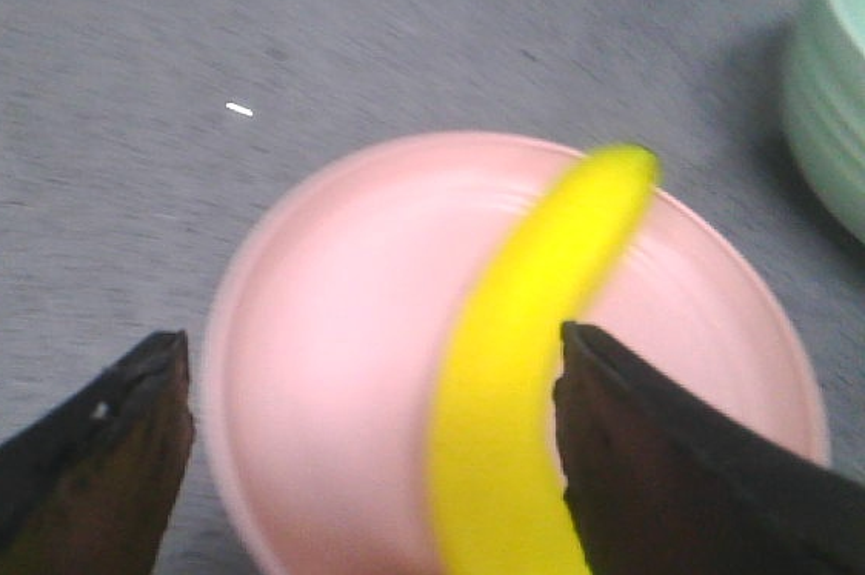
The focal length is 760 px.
Measured at the fingertips, my distance to the bowl at (339, 297) is 6.2 inches.
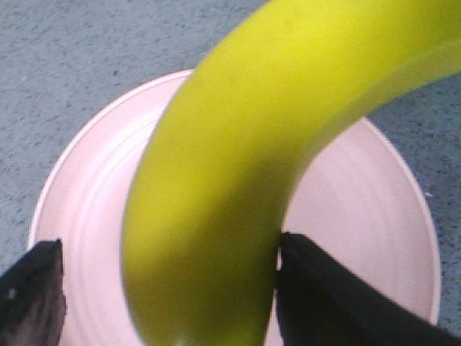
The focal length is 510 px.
Measured at the fingertips, my distance to the banana at (400, 14) is 3.1 inches.
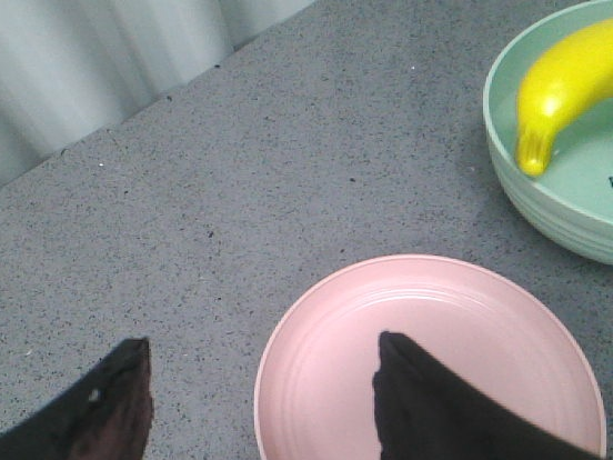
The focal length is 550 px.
Measured at the fingertips, my distance to the banana at (570, 78) is 11.4 inches.
